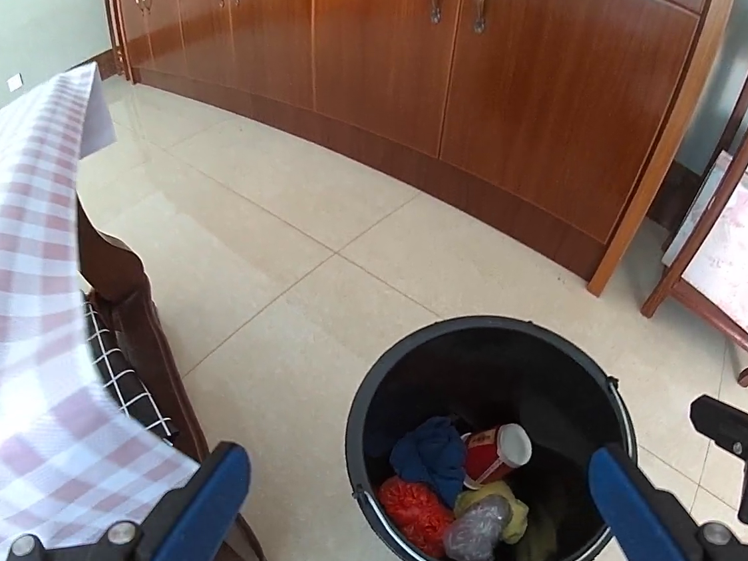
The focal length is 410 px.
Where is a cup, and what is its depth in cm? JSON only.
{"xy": [502, 448], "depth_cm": 43.8}
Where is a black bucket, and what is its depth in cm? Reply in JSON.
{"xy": [484, 373], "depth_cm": 42.6}
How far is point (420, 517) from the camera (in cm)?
40.3
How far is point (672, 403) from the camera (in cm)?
61.4
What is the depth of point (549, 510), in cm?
42.1
